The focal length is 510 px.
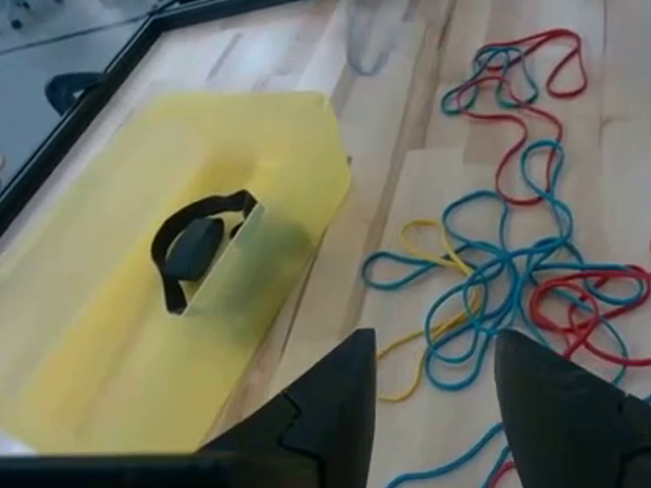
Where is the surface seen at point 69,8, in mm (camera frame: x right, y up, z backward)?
(-1810, 1683, -3928)

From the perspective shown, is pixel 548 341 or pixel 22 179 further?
pixel 22 179

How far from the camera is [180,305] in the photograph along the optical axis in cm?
35.4

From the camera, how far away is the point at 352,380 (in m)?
0.078

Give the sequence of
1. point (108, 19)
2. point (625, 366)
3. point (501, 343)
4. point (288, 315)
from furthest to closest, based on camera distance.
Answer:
point (108, 19) > point (288, 315) > point (625, 366) > point (501, 343)

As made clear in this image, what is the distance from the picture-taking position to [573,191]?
0.288m

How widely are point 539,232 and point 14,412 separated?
0.361 meters

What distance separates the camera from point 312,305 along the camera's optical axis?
0.318m

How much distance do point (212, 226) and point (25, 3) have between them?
4.918m

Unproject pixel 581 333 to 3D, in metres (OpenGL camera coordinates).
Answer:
(0.125, -0.044, -0.232)

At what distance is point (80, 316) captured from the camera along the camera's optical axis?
0.404 metres

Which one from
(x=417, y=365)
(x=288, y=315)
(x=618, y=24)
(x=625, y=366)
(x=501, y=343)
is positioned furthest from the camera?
(x=618, y=24)

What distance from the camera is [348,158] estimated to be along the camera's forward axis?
1.292 feet

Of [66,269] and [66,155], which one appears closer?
[66,269]

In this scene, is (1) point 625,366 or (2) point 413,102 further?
(2) point 413,102

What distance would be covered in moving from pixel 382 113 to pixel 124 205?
0.722 ft

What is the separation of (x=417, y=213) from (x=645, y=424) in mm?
273

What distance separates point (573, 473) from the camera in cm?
6.6

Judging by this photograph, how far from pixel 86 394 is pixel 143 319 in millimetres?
59

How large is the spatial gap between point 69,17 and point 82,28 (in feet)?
1.064

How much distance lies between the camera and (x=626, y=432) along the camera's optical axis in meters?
0.058

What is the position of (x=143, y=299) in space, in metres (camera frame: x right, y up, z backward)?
(-0.131, -0.041, -0.387)

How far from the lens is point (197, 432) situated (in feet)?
0.933
